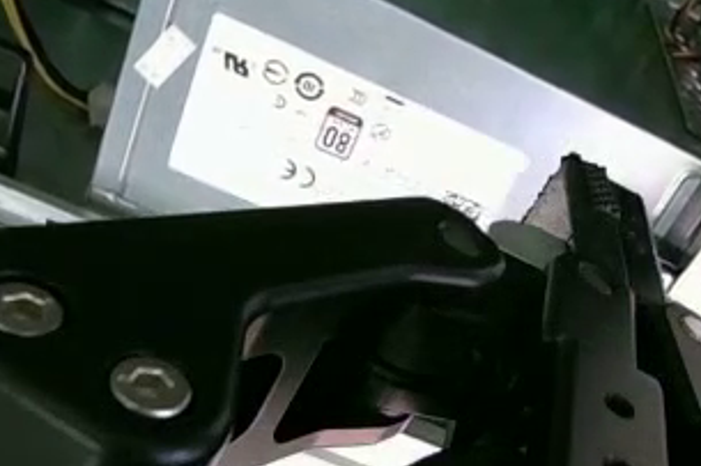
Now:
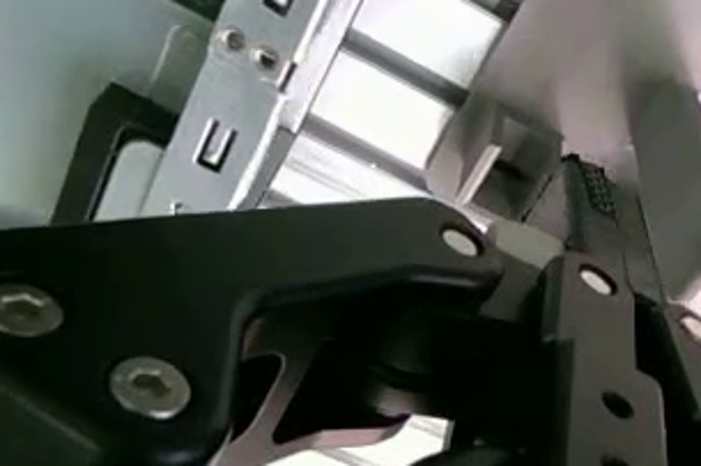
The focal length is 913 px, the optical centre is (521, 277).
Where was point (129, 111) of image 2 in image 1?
hidden
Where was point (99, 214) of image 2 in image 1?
hidden
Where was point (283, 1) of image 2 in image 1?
out of view
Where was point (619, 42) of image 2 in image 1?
out of view
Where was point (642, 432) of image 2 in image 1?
on the gripper
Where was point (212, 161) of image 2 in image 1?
out of view
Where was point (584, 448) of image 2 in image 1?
on the gripper
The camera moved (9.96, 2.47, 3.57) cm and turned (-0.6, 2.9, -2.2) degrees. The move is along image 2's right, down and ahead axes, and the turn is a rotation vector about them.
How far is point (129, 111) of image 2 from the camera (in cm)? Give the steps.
Match in image 1: hidden, so can't triangulate
Depth by eye ≈ 18.7 cm
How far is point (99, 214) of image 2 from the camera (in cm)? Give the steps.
Match in image 1: hidden, so can't triangulate
Depth by eye ≈ 19.6 cm
